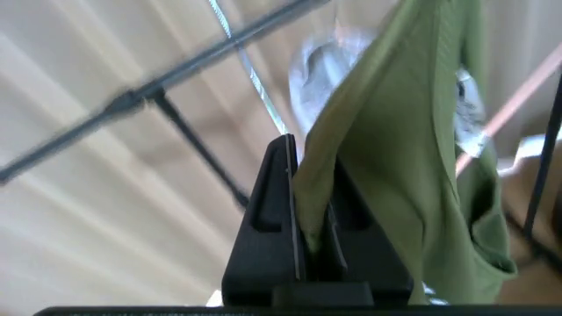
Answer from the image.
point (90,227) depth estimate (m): 0.994
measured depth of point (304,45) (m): 0.706
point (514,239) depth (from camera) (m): 1.055
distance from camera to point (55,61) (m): 0.652
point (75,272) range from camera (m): 1.096
